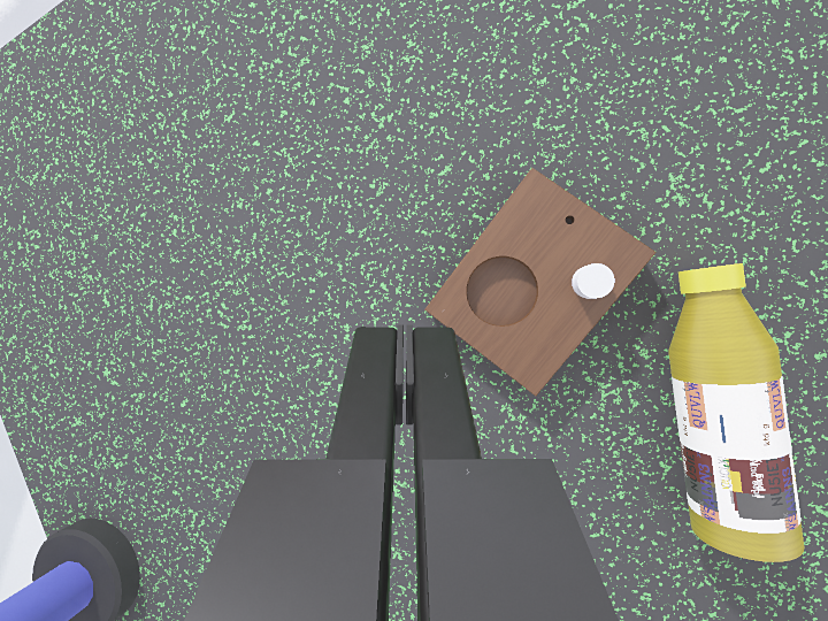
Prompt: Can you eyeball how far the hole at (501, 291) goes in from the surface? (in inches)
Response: 0.4

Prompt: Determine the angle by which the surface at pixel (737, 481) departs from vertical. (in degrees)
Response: 65

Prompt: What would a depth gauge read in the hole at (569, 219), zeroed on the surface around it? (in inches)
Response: 0.3

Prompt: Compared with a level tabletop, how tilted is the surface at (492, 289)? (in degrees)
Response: 0

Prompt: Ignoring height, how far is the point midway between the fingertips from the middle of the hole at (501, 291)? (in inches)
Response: 1.5

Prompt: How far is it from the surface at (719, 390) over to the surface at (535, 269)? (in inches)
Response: 4.6

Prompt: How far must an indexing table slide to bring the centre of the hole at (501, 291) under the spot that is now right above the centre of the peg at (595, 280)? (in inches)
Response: 2.1

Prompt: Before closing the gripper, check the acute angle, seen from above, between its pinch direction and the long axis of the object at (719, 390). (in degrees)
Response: 82

